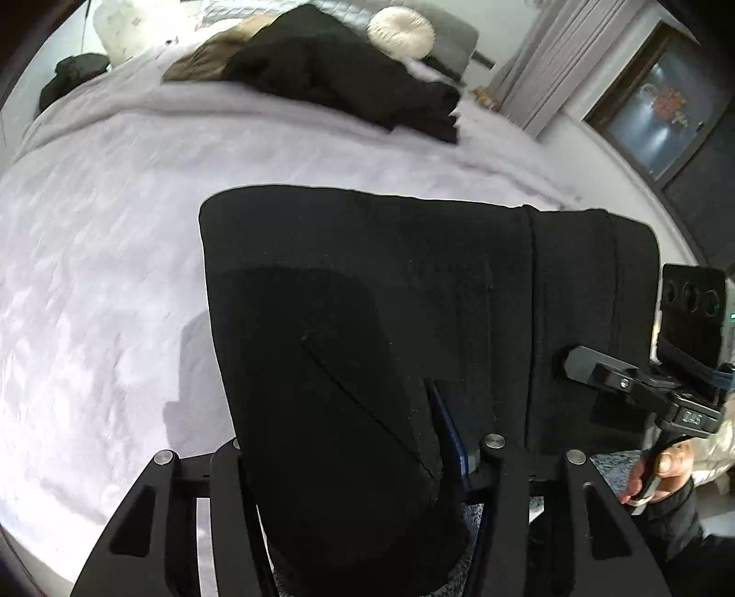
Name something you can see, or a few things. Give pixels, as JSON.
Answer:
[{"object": "black pants", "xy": [367, 285]}, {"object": "round cream cushion", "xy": [401, 32]}, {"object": "white bed", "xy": [92, 275]}]

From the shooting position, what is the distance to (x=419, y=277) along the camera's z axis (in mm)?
169

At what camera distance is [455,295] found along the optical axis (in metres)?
0.17

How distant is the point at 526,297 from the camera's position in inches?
6.94

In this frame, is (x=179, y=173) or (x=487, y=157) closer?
(x=179, y=173)

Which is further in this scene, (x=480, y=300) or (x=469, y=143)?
(x=469, y=143)

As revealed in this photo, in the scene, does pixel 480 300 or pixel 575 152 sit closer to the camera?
pixel 480 300

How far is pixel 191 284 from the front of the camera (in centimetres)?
18.6

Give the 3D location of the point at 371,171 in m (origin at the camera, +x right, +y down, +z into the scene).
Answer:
(0.001, -0.184, 0.342)

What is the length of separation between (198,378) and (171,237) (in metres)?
0.12

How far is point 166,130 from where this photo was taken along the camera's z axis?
24.5cm

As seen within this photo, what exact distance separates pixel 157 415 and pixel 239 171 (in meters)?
0.25

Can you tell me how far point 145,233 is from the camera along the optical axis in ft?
0.60

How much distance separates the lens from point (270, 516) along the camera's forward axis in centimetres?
6.5

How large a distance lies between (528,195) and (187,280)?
0.68 meters

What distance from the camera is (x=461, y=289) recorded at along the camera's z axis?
17.4 cm

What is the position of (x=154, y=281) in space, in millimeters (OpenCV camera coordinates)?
(-166, -23, 172)

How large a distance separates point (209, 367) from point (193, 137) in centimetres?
29.6
